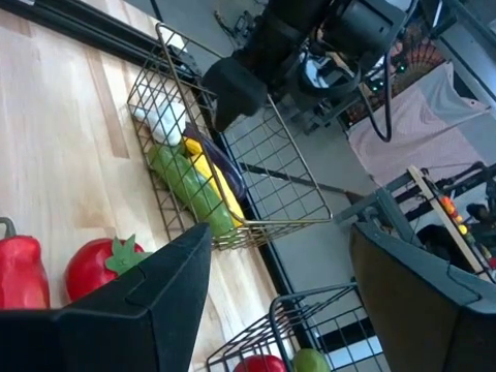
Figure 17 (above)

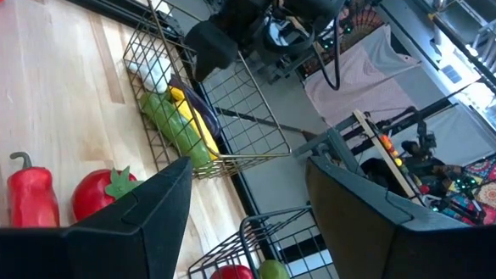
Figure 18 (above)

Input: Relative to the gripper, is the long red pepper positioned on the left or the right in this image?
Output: left
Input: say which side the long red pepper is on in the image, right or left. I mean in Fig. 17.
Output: left
